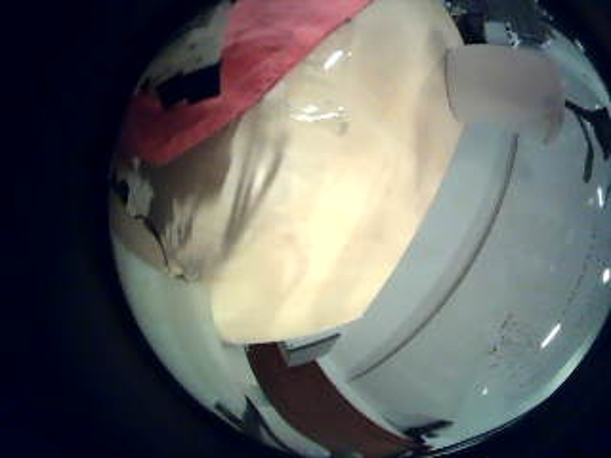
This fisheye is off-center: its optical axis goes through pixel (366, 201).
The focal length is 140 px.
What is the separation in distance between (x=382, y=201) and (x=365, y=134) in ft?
0.299

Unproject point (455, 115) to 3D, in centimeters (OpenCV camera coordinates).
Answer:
(18.1, -17.6, 23.5)

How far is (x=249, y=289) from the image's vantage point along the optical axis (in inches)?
4.35

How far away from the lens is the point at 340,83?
0.099m

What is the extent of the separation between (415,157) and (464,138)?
28.79 inches

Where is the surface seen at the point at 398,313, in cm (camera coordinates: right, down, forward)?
(17.7, 63.5, 66.9)

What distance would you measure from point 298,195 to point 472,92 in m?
0.293

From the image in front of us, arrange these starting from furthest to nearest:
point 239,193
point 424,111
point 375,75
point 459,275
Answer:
point 459,275 > point 424,111 > point 375,75 > point 239,193

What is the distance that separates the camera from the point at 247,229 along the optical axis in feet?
0.318

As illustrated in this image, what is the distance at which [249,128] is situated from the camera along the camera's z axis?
0.242ft

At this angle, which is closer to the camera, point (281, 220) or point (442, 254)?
point (281, 220)

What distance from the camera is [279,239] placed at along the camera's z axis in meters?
0.120

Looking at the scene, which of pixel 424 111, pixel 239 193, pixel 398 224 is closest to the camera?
pixel 239 193

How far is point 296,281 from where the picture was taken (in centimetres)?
15.0

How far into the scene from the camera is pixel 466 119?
22.6cm

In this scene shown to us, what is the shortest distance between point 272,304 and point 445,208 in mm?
756

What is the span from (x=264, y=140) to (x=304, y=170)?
4.0cm

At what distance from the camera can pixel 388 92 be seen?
131 millimetres

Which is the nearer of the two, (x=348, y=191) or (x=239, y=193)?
(x=239, y=193)

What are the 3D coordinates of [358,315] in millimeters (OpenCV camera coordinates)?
(-23, 304, 317)

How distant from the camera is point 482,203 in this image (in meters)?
0.570

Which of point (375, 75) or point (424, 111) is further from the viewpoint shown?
point (424, 111)

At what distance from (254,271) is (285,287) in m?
0.047
